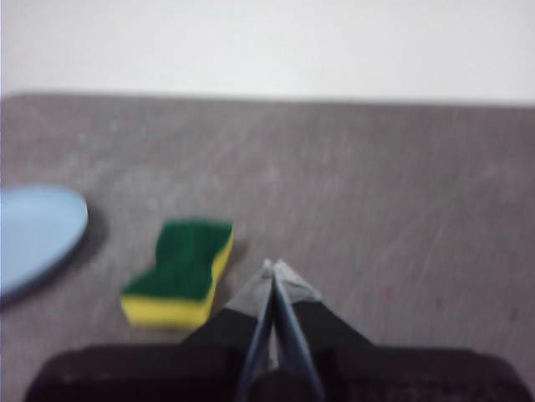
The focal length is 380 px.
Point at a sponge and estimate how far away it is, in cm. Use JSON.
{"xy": [171, 295], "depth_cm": 27.5}
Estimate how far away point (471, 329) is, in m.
0.277
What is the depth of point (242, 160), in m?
0.543
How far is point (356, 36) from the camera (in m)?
0.708
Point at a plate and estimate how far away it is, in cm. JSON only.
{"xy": [43, 217], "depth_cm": 42.8}
